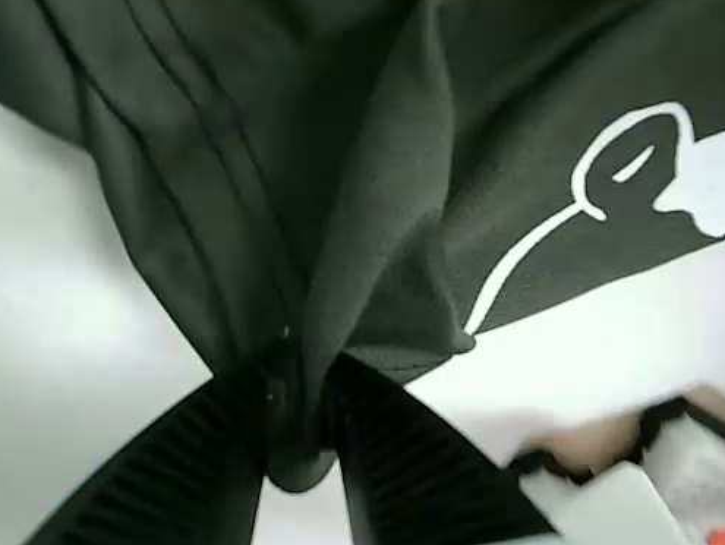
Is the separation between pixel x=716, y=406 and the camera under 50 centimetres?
Yes.
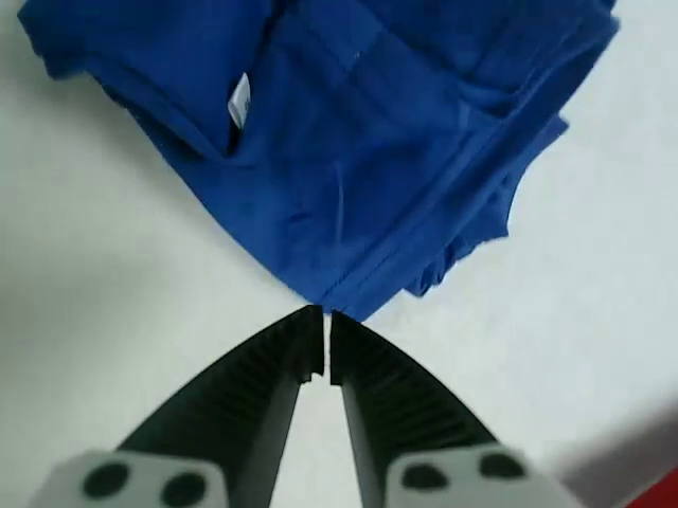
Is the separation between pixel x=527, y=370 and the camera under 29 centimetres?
Yes.
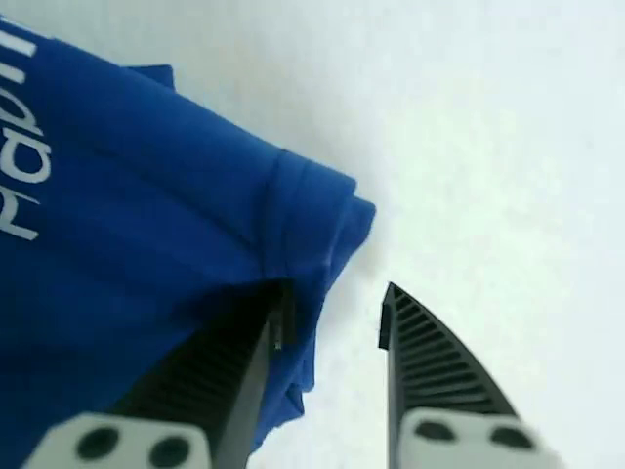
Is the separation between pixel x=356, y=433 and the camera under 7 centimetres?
No.
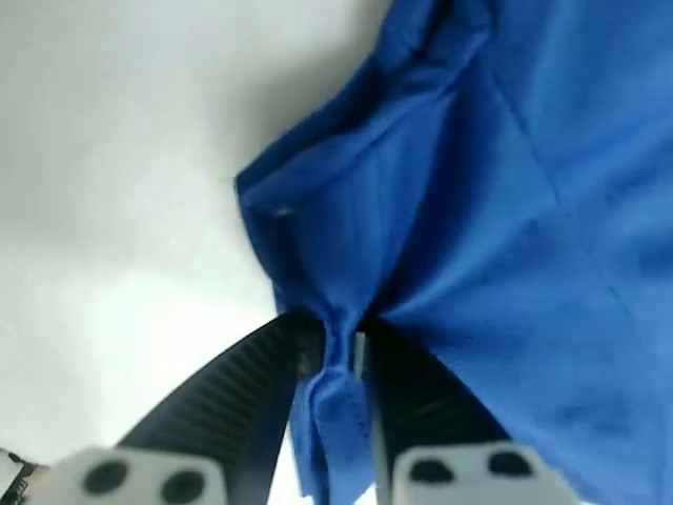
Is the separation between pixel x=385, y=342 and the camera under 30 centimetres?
Yes.
